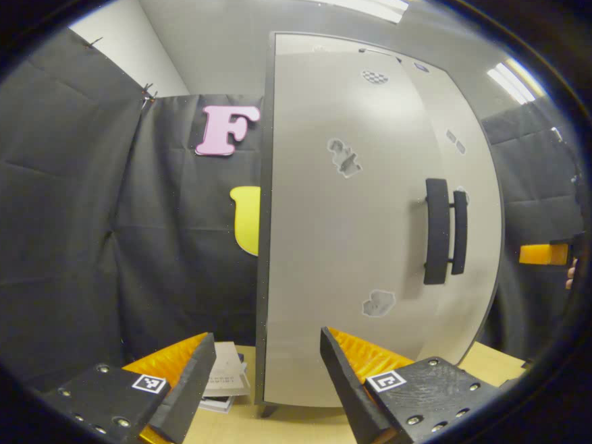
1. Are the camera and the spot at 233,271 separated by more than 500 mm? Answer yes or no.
yes
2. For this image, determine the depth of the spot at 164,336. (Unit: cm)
about 73.4 cm
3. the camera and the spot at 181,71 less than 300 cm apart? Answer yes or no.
yes
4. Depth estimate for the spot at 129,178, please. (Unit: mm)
about 781 mm
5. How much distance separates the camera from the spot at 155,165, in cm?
about 83.1 cm
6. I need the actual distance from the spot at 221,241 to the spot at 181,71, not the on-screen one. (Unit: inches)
about 99.1 in
